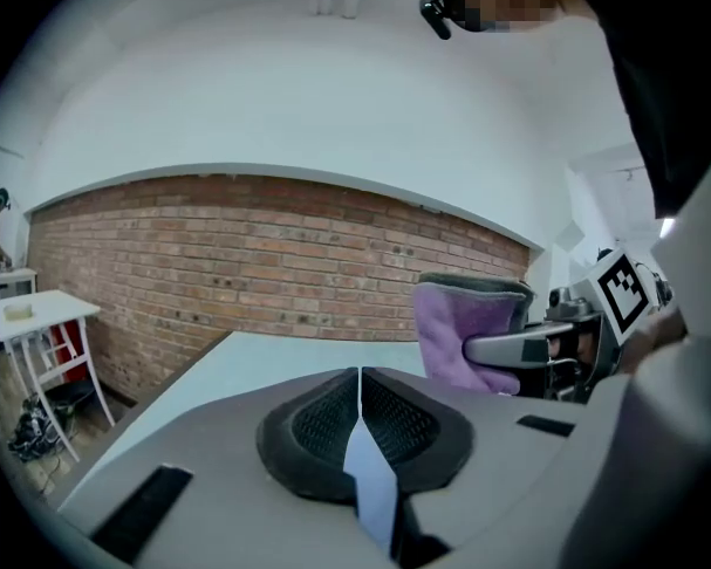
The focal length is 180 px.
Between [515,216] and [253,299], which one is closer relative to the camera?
[253,299]

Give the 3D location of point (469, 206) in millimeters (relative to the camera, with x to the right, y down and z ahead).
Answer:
(549, -375, 719)

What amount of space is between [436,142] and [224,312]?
122.0cm

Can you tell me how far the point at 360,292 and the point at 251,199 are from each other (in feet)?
2.063

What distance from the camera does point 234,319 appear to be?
67.2 centimetres

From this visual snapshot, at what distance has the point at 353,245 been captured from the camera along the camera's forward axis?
2.497 feet

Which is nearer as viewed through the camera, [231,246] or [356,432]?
[356,432]

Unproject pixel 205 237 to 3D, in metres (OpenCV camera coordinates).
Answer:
(-0.652, -0.203, 0.617)

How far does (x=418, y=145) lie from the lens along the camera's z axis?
24.46 inches

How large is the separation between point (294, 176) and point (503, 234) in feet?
3.969

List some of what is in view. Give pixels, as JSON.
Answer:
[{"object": "cloth", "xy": [467, 328]}]

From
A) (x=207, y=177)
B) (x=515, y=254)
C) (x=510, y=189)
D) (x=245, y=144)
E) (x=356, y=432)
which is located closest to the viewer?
(x=356, y=432)

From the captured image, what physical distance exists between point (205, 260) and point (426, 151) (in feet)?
3.546

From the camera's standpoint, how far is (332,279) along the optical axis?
2.467 ft

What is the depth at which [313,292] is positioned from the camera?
73.8 cm

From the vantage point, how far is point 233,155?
489 mm

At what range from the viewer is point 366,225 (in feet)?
2.512

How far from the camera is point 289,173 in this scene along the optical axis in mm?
594
